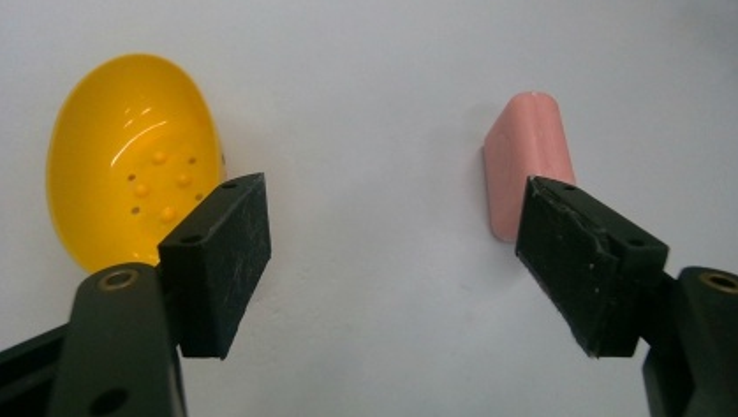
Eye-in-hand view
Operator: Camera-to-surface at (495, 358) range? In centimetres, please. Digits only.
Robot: 20.3
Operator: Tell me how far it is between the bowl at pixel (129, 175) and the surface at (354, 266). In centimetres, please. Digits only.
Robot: 13.1
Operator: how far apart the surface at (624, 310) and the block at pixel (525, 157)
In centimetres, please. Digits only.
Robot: 14.0
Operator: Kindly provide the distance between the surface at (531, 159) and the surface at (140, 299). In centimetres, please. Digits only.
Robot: 18.8
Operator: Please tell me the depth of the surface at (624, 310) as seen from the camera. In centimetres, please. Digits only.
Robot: 7.5
